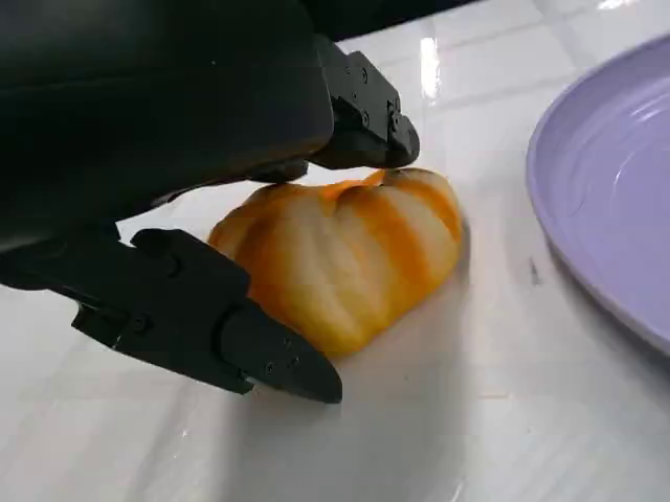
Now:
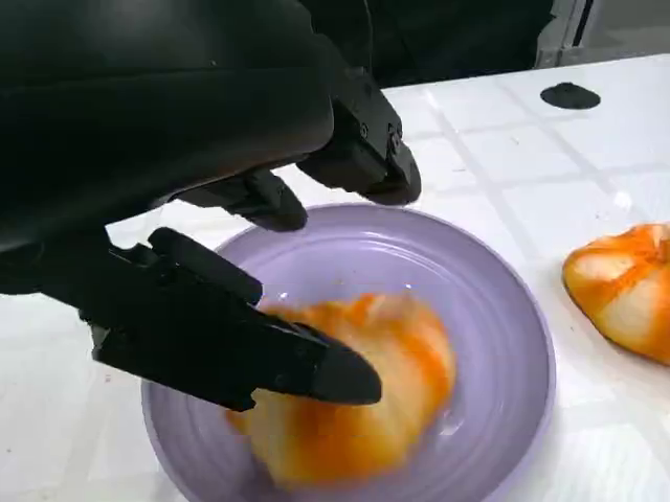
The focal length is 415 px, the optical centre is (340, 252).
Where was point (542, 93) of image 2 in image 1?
out of view
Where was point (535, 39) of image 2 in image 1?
out of view
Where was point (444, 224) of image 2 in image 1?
out of view
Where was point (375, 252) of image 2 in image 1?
out of view
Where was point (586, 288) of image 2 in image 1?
out of view
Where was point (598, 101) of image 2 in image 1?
out of view
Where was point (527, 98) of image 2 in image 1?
out of view
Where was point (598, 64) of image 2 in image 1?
out of view
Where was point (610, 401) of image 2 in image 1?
out of view
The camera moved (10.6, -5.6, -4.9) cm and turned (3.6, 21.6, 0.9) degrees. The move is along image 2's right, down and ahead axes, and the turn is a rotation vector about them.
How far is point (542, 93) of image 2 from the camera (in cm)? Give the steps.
Match in image 1: out of view, so can't triangulate
Depth by eye: about 43.5 cm
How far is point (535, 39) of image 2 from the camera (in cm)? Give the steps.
Match in image 1: out of view, so can't triangulate
Depth by eye: about 61.2 cm
